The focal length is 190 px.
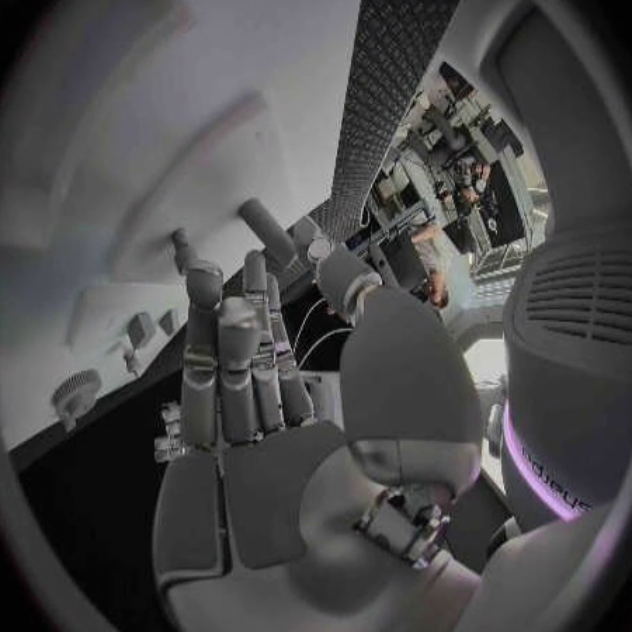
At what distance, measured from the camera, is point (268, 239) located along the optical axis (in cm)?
11.4

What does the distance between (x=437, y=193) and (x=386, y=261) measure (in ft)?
5.916

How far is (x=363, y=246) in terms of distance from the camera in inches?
44.94

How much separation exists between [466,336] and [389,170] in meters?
2.812

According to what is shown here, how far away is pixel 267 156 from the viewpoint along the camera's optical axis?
9.4 cm

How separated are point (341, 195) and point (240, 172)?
194 mm

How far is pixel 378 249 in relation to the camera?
1.165m

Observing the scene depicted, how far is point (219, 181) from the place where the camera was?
8.4 cm

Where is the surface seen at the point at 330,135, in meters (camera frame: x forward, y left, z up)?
(0.113, -0.011, 0.105)

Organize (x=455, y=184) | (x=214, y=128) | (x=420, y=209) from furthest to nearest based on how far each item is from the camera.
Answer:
1. (x=455, y=184)
2. (x=420, y=209)
3. (x=214, y=128)

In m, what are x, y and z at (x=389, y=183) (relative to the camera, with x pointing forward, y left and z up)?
(1.179, -0.534, 0.771)

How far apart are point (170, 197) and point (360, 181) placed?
246 millimetres

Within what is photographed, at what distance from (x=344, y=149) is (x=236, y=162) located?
11.1cm

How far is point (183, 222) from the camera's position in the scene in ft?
0.282

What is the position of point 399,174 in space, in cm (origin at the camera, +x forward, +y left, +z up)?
(112.8, -59.7, 80.8)

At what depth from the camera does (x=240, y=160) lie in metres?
0.083

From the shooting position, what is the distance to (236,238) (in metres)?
0.149

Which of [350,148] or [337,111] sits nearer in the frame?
[337,111]

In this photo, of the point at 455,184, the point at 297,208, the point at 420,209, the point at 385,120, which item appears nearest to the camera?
the point at 385,120

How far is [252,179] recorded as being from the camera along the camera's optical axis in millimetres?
101

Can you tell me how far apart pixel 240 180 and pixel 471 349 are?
11.500ft

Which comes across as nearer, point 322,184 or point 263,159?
point 263,159
